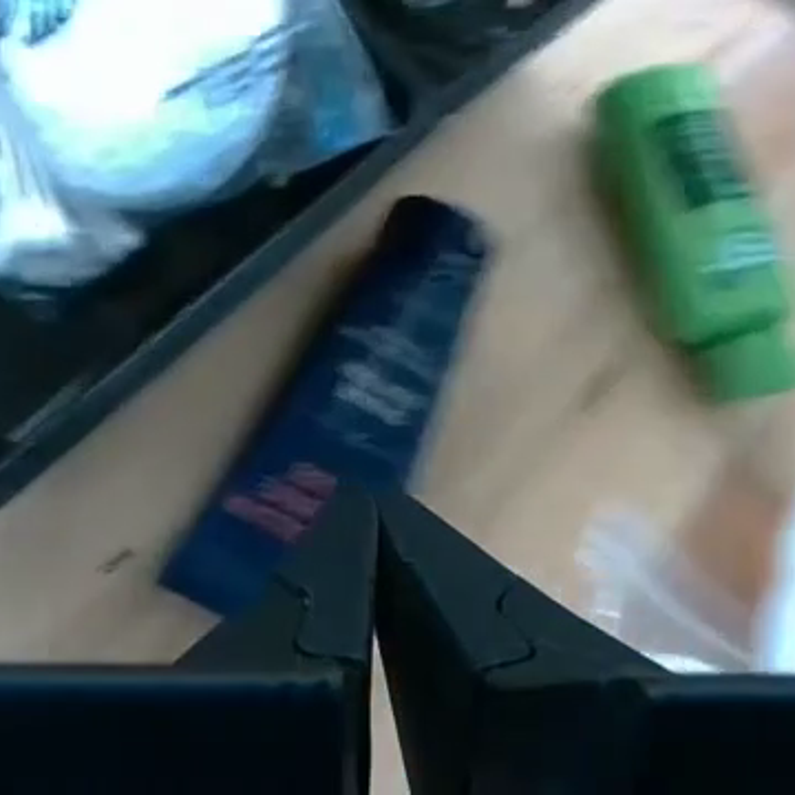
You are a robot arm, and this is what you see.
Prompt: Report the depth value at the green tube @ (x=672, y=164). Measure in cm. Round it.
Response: Somewhere near 20 centimetres.

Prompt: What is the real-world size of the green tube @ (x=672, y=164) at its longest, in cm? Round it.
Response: That's around 10 centimetres.

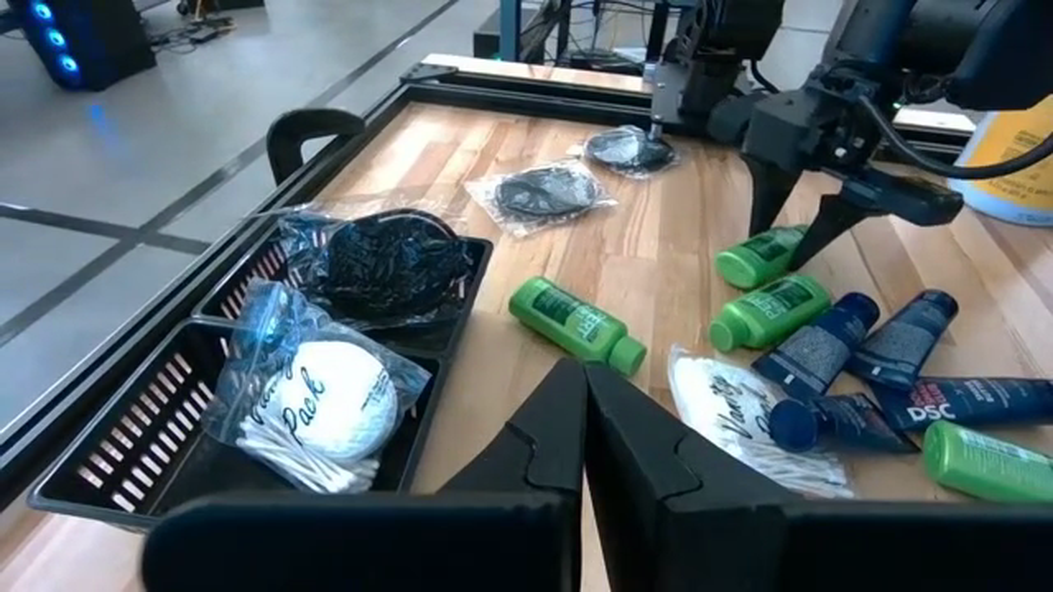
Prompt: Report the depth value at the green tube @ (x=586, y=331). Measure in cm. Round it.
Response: Somewhere near 36 centimetres.

